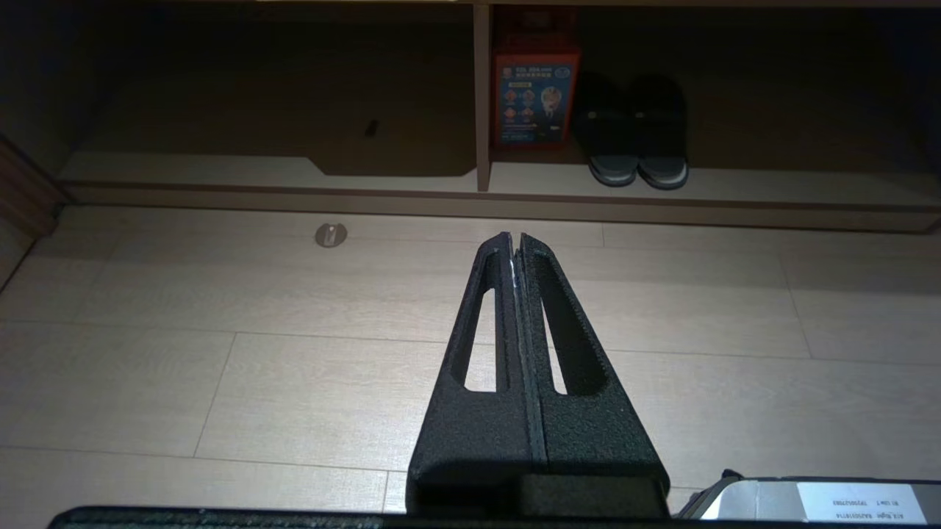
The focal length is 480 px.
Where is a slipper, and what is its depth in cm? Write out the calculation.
Location: (655, 94)
Opposite edges: (639, 135), (686, 128)
Size in pixels = sqrt((686 - 639)**2 + (135 - 128)**2) = 48 px
Actual size ~ 8.9 cm
Distance = focal length * actual size / size in pixels = 480 * 8.9 / 48 = 89.0 cm
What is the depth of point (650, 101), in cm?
88.8
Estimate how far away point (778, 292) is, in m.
0.802
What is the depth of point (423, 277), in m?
0.835
